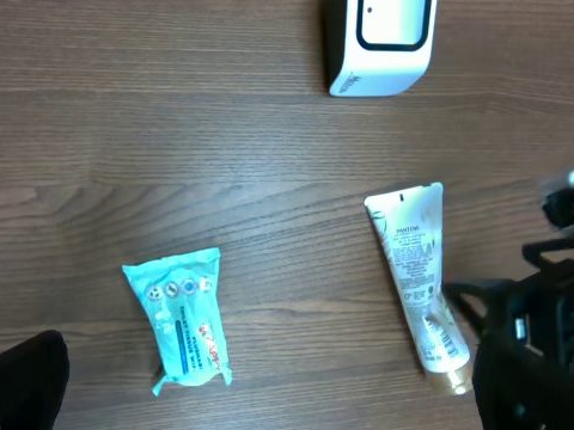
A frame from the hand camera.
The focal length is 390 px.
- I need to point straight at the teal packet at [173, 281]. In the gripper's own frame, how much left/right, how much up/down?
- left 8.2 centimeters, down 13.4 centimeters
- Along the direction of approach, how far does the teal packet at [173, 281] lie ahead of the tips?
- around 21.7 centimeters
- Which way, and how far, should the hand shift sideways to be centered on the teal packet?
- left 8.2 centimeters
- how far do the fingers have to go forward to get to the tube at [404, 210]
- around 30.5 centimeters
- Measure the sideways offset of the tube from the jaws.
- right 14.9 centimeters
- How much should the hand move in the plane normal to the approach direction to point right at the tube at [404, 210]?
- right 14.9 centimeters, down 10.5 centimeters
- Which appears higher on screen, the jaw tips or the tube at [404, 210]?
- the tube at [404, 210]
